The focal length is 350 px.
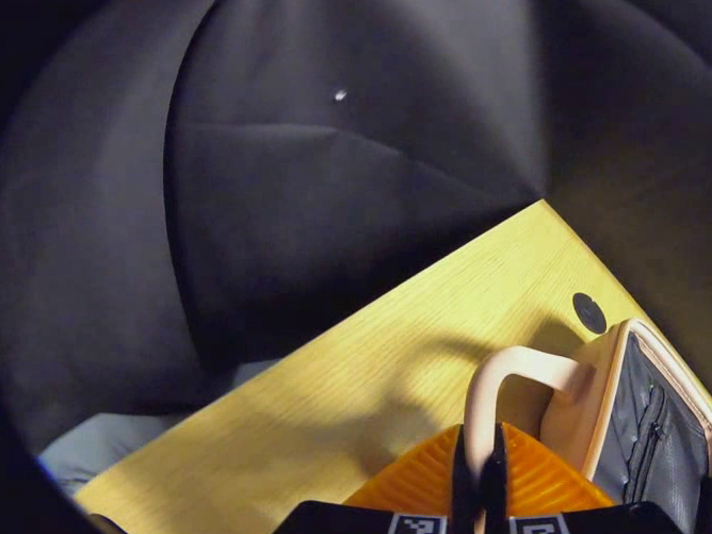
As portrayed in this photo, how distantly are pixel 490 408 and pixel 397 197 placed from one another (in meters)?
0.358

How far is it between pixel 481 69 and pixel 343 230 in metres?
0.272

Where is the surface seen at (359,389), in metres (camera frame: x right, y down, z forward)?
(-0.002, 0.081, 0.194)

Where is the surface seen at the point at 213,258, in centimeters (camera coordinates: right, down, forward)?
(-17.8, -1.2, 39.4)

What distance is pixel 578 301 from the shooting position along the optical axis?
31.6 cm

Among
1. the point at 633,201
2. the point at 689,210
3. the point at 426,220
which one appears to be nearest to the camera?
the point at 689,210

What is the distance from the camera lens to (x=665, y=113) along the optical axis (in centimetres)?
19.6

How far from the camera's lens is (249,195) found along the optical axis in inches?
14.90

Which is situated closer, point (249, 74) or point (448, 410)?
point (448, 410)

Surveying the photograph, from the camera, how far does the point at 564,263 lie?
34.7 cm

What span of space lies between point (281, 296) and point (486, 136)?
0.348 m

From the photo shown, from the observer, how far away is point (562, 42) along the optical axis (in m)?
0.235

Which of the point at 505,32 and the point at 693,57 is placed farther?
the point at 505,32

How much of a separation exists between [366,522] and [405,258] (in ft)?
1.456

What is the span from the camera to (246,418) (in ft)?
0.534

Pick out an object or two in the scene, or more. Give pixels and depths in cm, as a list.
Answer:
- suitcase lid (654, 417): 16.2 cm

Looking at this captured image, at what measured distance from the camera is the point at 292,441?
16.2 cm

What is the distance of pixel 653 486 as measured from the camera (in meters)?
0.124
